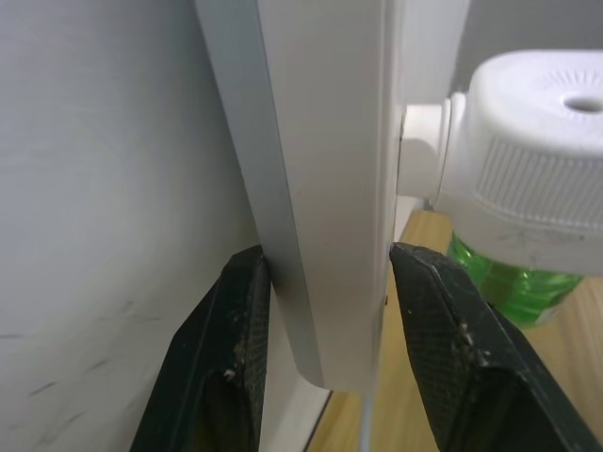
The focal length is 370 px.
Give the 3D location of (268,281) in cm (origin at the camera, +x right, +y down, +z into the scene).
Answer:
(-0.7, 1.3, 8.7)

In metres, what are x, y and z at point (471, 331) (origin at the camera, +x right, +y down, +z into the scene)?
(0.028, 0.018, 0.061)

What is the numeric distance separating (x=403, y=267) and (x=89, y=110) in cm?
7.0

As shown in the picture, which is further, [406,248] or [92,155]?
[406,248]

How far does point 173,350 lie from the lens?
0.063 meters

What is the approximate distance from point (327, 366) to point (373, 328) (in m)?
0.025

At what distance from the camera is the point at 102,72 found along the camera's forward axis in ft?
0.201

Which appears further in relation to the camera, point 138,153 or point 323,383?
point 323,383

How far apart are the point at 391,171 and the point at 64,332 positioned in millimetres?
69

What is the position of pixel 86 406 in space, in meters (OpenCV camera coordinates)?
(-0.046, 0.039, 0.080)

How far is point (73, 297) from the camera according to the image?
69 mm

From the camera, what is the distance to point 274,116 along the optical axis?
0.214 feet

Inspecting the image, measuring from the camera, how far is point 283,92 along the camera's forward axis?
0.063m

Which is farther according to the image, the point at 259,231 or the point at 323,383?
the point at 323,383

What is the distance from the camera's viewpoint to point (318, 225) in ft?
0.249

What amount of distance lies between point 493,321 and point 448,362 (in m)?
0.010

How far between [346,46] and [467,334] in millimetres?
50

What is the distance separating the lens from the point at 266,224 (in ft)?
0.260

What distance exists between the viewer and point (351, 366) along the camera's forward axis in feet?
0.358

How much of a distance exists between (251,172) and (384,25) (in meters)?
0.034

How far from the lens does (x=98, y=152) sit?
65 mm
